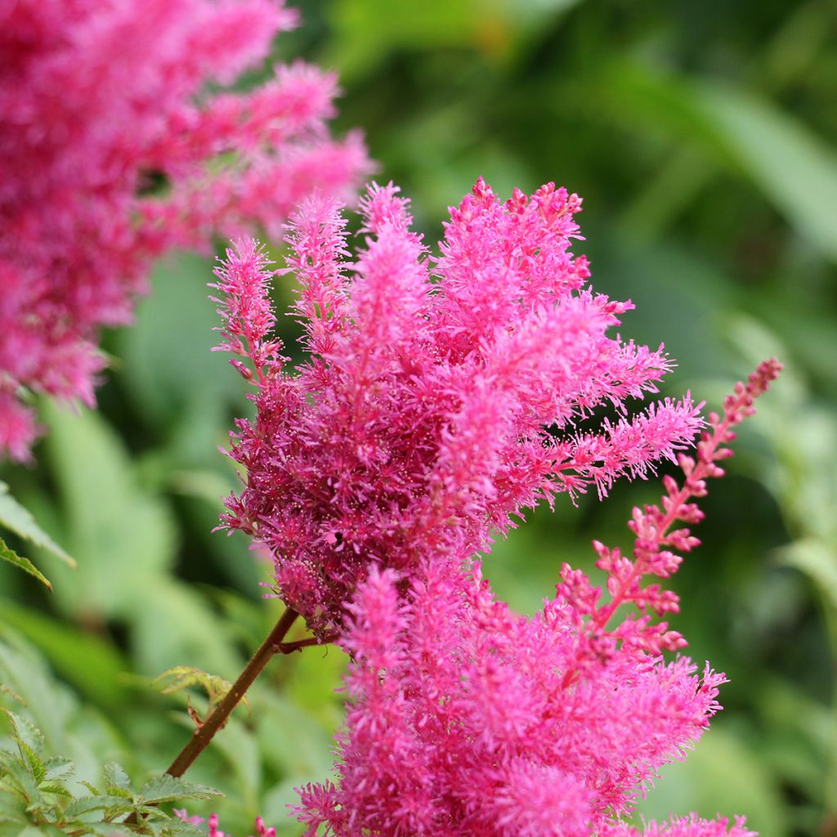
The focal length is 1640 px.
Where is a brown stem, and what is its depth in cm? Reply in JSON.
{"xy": [233, 695], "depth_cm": 27.7}
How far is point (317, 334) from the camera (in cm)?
27.8
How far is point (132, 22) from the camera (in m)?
0.213
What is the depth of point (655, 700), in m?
0.268
